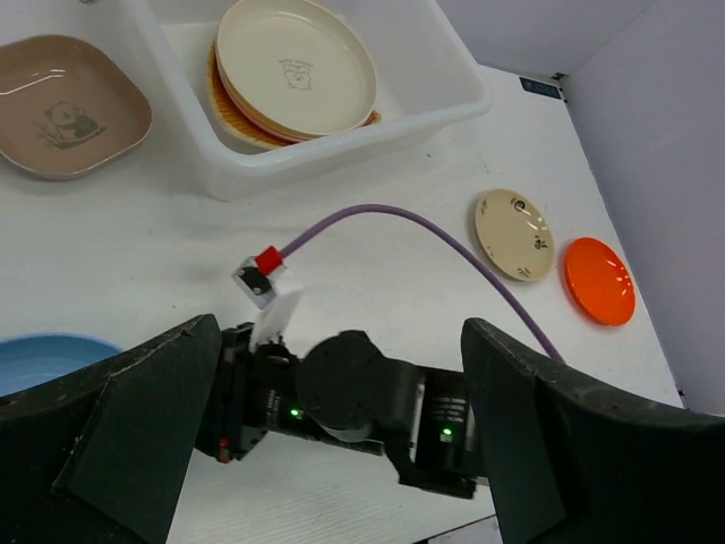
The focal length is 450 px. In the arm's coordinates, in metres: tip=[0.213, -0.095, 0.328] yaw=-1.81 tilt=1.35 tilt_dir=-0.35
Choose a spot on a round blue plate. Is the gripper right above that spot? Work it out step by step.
Round blue plate: pixel (34, 359)
Spot straight below the gripper: (216, 410)
Gap right in the image ≈ -0.137 m
Gap up in the image ≈ 0.041 m
Image right, in the arm's axes = (cos(yaw), sin(yaw)) = (cos(-1.81), sin(-1.81)) = (-0.237, -0.972)
Image up, in the arm's axes = (-sin(yaw), cos(yaw)) = (0.972, -0.237)
Move = gap right × image right + gap up × image up = -0.137 × (-0.237, -0.972) + 0.041 × (0.972, -0.237) = (0.072, 0.123) m
Goal = tip + move = (0.213, -0.095) + (0.072, 0.123) = (0.285, 0.028) m
Distance to move = √(0.072² + 0.123²) = 0.143 m
Lined up (within 0.02 m)? 0.143 ≥ 0.02, so no
